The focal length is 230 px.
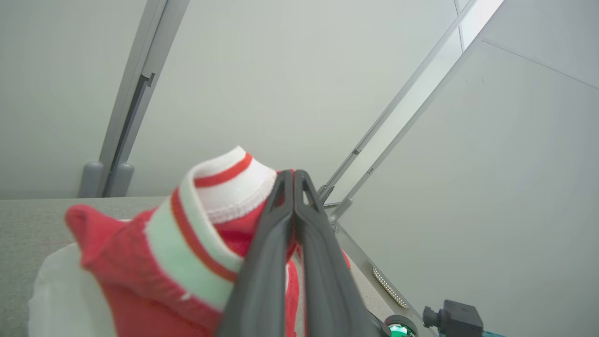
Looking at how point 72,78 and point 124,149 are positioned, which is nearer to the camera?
point 72,78

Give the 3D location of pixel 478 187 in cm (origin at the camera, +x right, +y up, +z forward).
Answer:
(82.9, -11.7, 104.7)

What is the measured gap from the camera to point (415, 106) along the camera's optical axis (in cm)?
127.2

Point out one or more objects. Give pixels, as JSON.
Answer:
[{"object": "garment", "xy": [187, 243]}]

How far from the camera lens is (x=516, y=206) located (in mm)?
955

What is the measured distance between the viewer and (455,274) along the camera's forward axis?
1.053m

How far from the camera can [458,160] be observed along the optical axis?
1.110m

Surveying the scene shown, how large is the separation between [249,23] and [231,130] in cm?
30.9

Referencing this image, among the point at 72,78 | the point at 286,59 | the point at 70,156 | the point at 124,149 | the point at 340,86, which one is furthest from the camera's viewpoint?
the point at 340,86

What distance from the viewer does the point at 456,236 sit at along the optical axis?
107.2 cm

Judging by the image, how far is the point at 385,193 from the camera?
1.306m

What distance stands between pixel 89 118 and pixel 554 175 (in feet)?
5.117

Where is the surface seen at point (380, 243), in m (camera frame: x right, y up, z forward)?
(0.454, -0.456, 1.288)

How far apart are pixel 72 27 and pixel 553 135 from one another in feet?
5.103

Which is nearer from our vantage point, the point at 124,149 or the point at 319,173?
the point at 124,149

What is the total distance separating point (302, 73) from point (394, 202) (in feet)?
2.947

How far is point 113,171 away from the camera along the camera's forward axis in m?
0.583

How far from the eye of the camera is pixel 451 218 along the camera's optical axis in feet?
3.591
